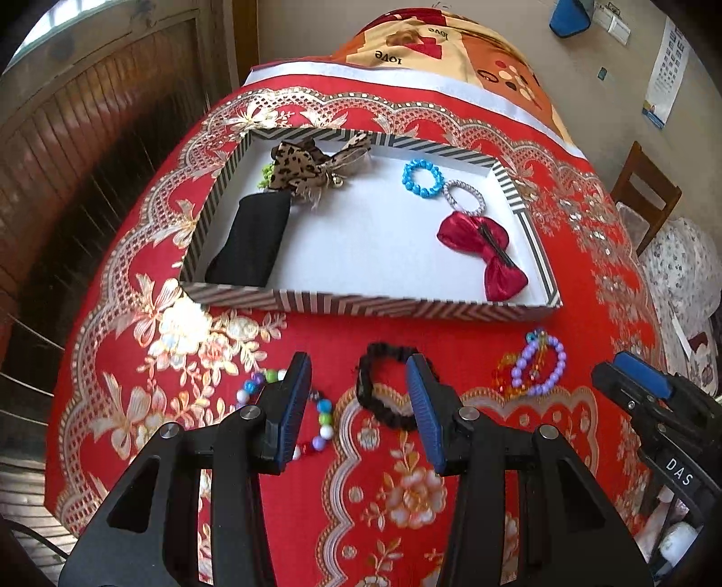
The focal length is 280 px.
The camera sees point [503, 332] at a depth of 9.2 inches.
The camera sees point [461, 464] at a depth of 2.5 inches.
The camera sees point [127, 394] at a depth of 6.6 inches.
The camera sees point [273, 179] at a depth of 9.1 inches.
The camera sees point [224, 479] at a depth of 2.0 inches.
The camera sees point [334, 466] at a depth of 6.7 inches.
